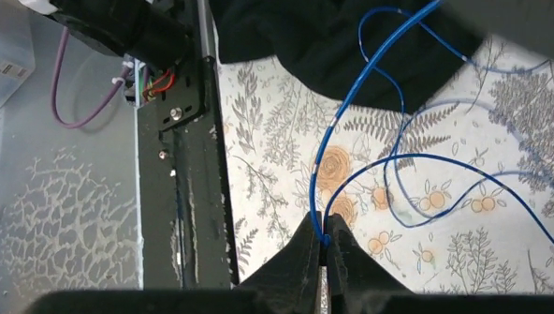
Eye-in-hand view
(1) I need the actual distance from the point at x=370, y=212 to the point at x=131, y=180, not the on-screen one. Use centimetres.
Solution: 31
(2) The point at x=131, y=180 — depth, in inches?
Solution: 20
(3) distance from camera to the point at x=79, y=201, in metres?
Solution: 0.56
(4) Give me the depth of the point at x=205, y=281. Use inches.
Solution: 16
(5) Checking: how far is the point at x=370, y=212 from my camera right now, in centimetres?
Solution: 32
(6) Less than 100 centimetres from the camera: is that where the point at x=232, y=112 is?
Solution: yes
